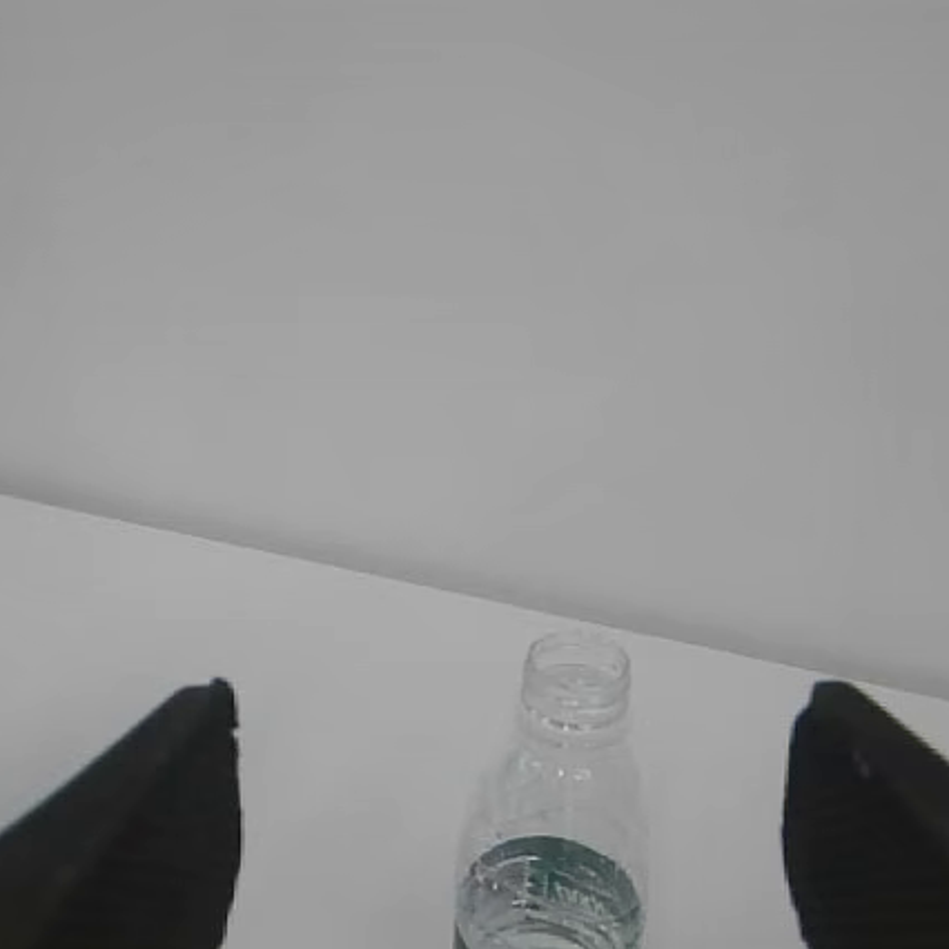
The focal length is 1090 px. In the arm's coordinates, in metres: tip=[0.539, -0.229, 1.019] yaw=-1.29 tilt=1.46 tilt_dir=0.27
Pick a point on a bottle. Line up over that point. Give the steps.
Bottle: at (553, 914)
Spot straight below the gripper: below the picture
Gap right in the picture ~ 0.028 m
Gap up in the picture ~ 0.117 m
Picture right, in the arm's axes = (cos(yaw), sin(yaw)) = (cos(-1.29), sin(-1.29)) = (0.277, -0.961)
Picture up, in the arm's axes = (-sin(yaw), cos(yaw)) = (0.961, 0.277)
Move = gap right * picture right + gap up * picture up = 0.028 * (0.277, -0.961) + 0.117 * (0.961, 0.277) = (0.120, 0.006) m
Target = tip + move = (0.539, -0.229) + (0.120, 0.006) = (0.659, -0.223) m
Length of the move = sqrt(0.120**2 + 0.006**2) = 0.120 m
Lined up already (within 0.02 m)? 0.120 >= 0.02, so no
